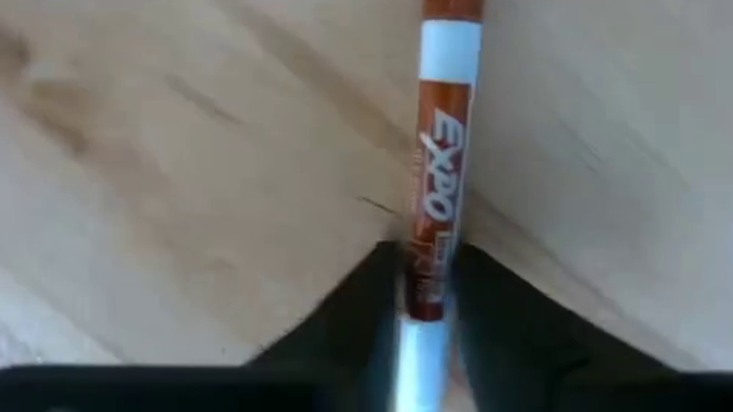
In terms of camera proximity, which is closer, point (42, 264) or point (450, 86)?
point (450, 86)

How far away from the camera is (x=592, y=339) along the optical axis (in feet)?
0.214

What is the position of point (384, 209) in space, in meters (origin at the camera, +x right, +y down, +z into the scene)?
(0.003, 0.000, 0.086)

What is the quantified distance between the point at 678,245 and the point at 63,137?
113 millimetres

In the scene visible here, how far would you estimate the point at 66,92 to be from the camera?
0.089 meters

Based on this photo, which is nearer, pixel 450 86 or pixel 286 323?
pixel 450 86

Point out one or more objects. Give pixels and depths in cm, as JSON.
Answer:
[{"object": "slim red-brown marker pen", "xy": [441, 164], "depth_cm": 7.9}]

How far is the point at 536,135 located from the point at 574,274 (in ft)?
0.092

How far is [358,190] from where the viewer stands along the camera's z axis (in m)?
0.085

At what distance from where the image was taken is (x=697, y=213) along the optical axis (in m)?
0.086

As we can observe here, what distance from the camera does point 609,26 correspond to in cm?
7.9

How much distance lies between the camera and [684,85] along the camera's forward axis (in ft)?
0.265

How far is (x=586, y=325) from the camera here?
70 mm

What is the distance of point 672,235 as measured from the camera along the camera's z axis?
8.8 centimetres

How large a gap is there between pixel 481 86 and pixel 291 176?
35mm

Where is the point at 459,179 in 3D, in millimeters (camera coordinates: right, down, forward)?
(15, -4, 81)
